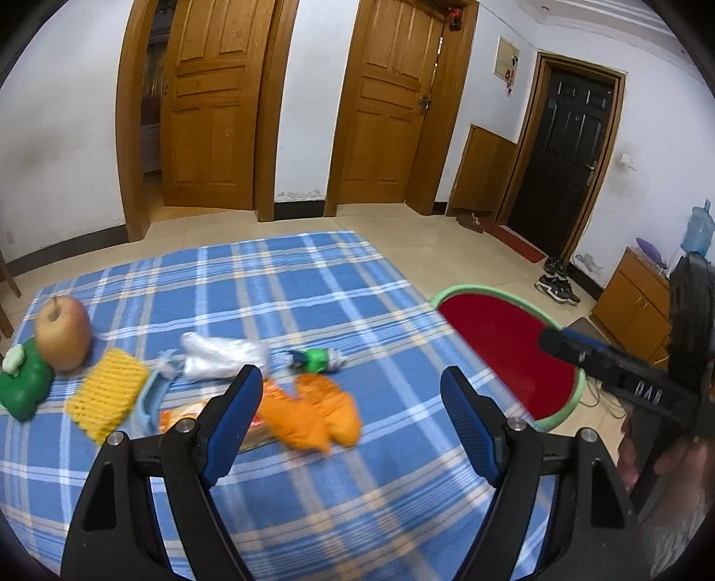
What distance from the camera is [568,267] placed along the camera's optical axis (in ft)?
6.255

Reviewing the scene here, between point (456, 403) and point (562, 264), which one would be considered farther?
point (562, 264)

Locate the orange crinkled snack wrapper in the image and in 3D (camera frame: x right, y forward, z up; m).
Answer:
[309,413], at (-0.027, 0.154, -0.071)

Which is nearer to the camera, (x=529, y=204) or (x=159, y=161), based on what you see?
(x=159, y=161)

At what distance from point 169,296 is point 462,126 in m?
2.339

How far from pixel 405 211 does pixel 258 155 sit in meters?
1.263

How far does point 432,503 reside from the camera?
140 mm

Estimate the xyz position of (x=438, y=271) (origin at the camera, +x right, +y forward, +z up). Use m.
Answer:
(0.478, 1.514, 0.140)

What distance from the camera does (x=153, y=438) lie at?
0.203 ft

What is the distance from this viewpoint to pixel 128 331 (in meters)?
0.201

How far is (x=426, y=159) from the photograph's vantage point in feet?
6.679

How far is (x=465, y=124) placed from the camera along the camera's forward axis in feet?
5.873

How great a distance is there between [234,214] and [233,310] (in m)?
1.699

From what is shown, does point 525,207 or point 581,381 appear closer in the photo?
point 581,381

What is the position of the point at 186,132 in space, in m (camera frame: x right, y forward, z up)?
(-1.151, 1.380, 1.116)

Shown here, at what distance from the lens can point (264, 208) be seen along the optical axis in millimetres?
1625

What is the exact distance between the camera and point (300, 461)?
6.10 inches

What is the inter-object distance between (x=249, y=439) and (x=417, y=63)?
2.414m
